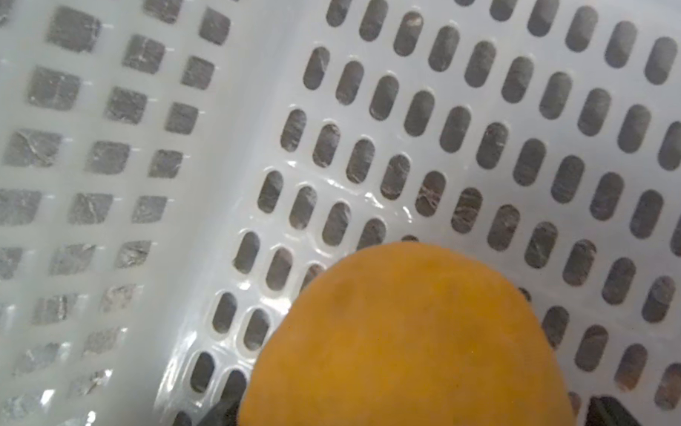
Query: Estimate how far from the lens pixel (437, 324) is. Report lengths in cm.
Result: 7.4 centimetres
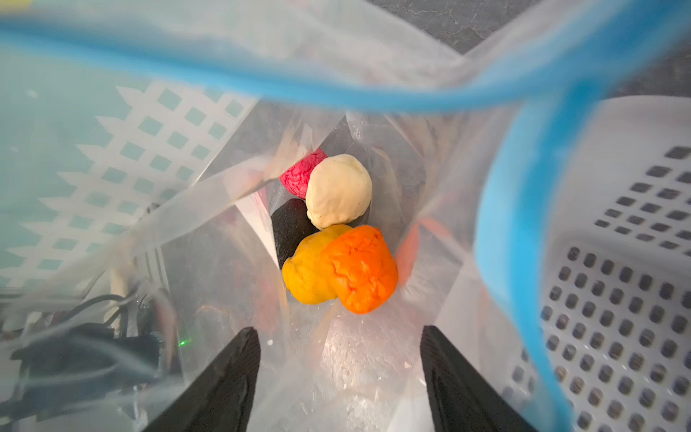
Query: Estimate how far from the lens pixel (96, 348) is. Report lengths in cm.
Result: 28.5 centimetres
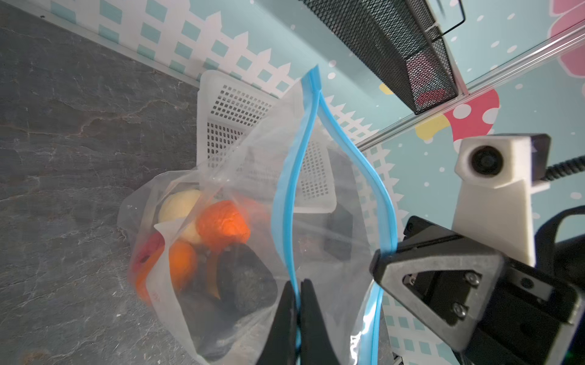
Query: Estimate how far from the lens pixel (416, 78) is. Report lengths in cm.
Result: 48.0 centimetres
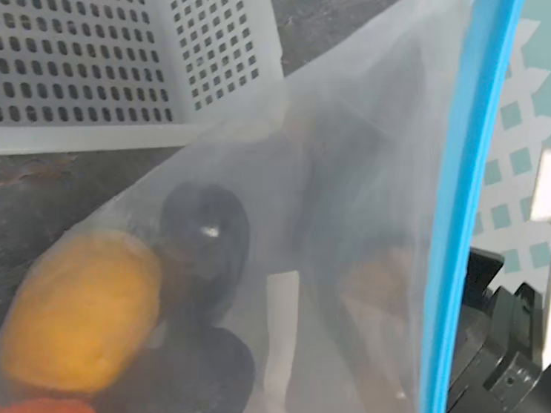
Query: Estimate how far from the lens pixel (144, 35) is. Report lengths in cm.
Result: 47.9 centimetres
